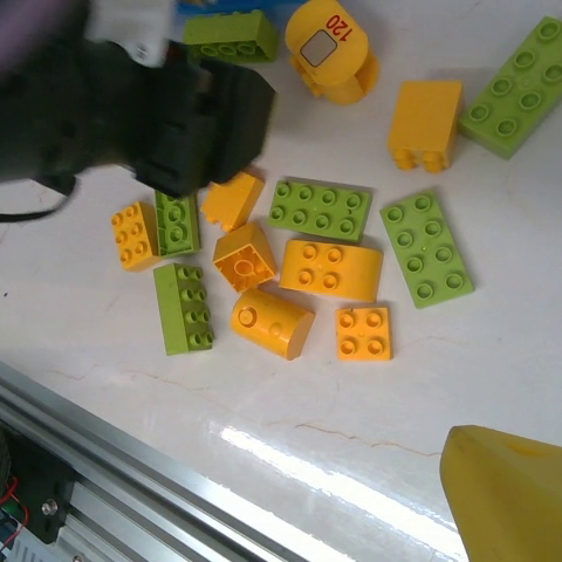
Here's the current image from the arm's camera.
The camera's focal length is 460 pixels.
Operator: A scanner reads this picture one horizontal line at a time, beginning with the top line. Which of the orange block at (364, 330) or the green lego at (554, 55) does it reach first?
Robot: the green lego
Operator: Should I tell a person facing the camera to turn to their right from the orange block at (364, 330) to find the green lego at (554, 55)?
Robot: no
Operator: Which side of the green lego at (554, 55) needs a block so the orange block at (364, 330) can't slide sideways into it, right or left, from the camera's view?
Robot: left
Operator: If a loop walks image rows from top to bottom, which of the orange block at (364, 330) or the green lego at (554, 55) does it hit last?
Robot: the orange block
